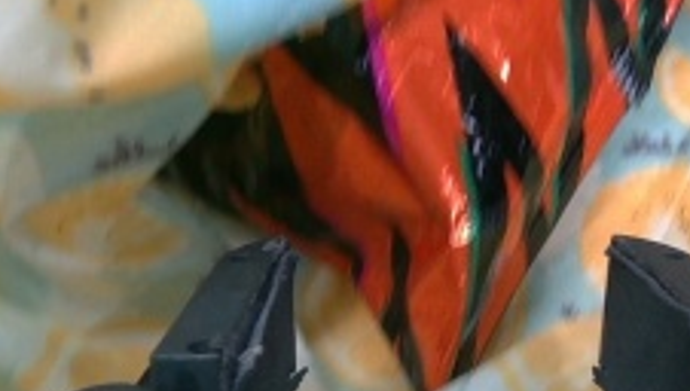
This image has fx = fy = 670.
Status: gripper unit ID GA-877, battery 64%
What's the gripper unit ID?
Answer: The gripper unit ID is GA-877.
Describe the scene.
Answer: A shiny orange and black packet with thin green and purple edging sits against pale blue material printed with orange, fruit-like shapes. Two dark gripper fingers reach in from the bottom of the view. The picture is slightly blurry.
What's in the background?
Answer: Pale blue material with an orange, fruit-like print
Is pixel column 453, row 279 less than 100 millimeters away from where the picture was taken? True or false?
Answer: false
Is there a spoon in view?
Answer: No, there's no spoon in view.
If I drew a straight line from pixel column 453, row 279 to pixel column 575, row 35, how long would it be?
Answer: 54 millimeters
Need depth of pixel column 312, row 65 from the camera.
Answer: 125 millimeters
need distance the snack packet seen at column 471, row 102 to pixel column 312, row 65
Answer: 30 millimeters
